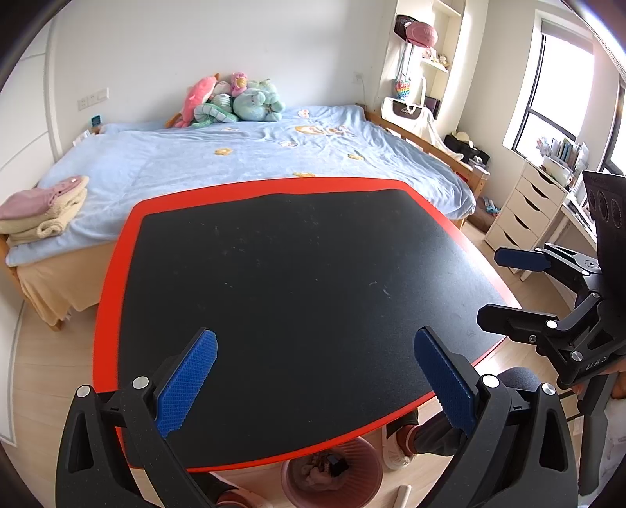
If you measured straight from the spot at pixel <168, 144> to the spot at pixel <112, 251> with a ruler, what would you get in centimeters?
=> 67.2 cm.
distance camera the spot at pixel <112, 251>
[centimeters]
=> 43.3 cm.
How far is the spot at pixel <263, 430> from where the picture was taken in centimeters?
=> 19.6 cm.
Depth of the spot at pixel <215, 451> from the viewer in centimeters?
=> 17.0 cm.
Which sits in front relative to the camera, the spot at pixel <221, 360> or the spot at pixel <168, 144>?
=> The spot at pixel <221, 360>.
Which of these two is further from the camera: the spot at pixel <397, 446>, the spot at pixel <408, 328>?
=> The spot at pixel <397, 446>.
